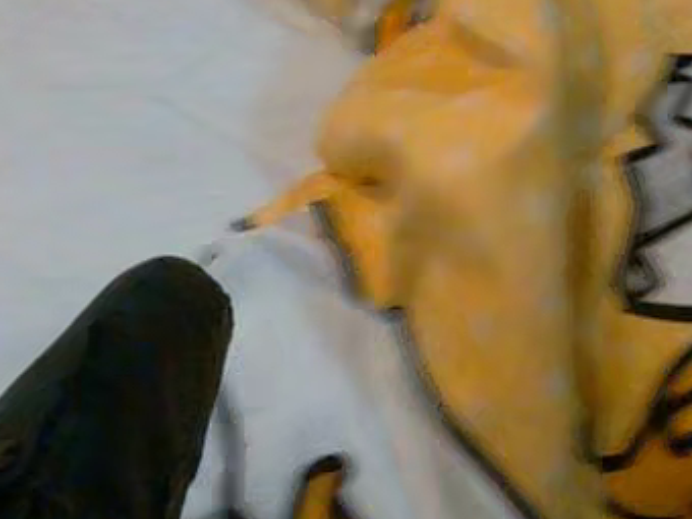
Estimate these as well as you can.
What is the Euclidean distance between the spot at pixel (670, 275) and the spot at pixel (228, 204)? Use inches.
~6.9 in

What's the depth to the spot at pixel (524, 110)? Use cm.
~24.8 cm

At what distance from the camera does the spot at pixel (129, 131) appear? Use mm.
~383 mm

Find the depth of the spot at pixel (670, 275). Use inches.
~10.7 in

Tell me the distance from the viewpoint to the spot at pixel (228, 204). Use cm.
~34.1 cm

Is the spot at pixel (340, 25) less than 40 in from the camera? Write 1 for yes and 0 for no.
1

